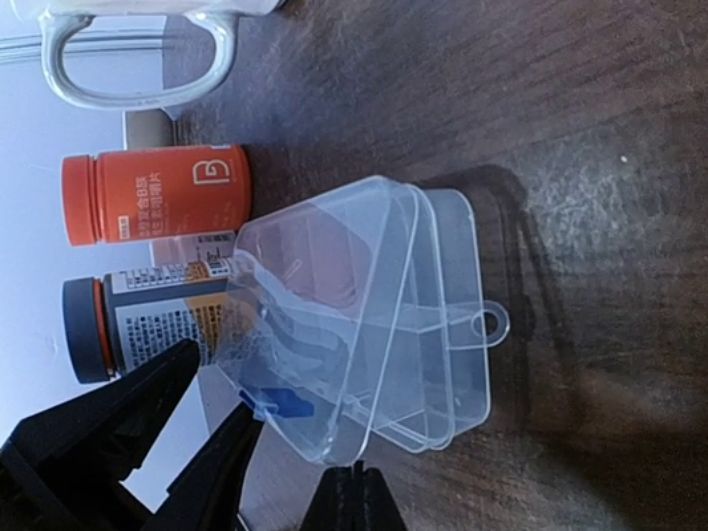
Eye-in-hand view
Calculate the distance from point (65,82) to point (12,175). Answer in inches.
Approximately 22.2 inches.
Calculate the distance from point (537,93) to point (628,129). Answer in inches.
Approximately 0.9 inches.
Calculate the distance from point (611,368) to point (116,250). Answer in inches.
Approximately 26.9 inches.
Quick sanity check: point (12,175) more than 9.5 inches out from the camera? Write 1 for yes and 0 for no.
1
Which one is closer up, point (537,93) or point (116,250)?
Point (537,93).
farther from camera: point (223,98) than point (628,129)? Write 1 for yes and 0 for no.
1
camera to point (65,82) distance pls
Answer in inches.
Approximately 5.9 inches.
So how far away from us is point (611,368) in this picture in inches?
Approximately 2.9 inches.
